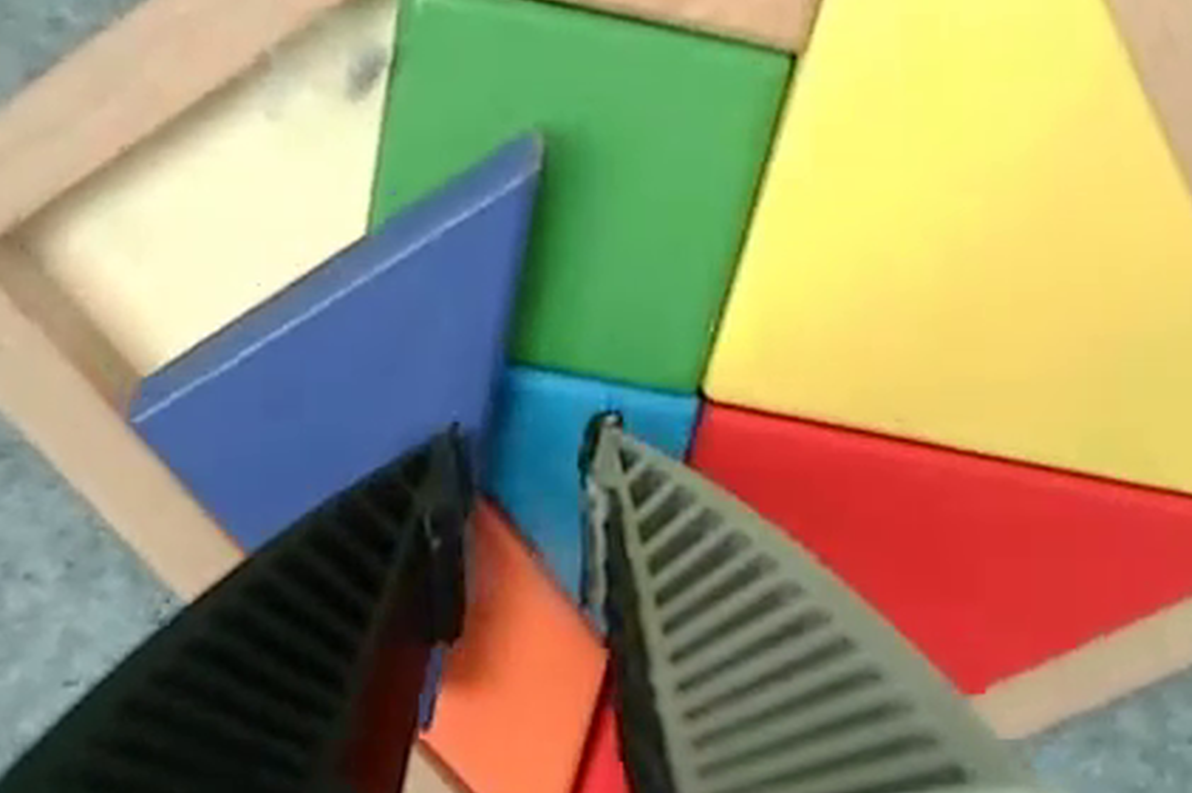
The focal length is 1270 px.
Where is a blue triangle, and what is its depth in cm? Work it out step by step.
Position in the image: (377, 355)
Endpoints: (325, 264), (436, 432)
Size in pixels = sqrt((436 - 325)**2 + (432 - 264)**2) = 201 px
True size ~ 2.0 cm
Distance from the camera = focal length * true size / size in pixels = 1270 * 2.0 / 201 = 12.6 cm
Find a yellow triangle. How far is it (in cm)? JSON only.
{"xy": [981, 270], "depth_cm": 12.4}
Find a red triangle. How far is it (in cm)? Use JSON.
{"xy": [1000, 562], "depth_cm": 13.7}
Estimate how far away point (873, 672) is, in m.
0.091
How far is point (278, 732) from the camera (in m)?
0.091
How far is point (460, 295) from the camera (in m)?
0.119
